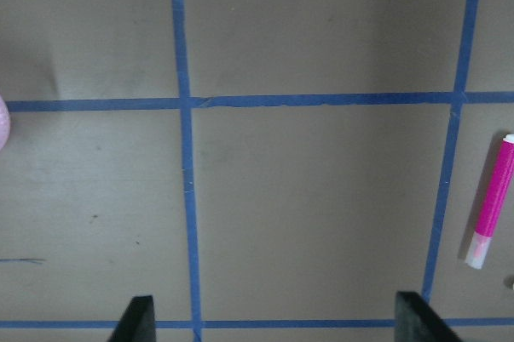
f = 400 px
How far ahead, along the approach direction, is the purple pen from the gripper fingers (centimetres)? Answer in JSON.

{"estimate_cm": 20.6}

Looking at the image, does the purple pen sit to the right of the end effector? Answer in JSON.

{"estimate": true}

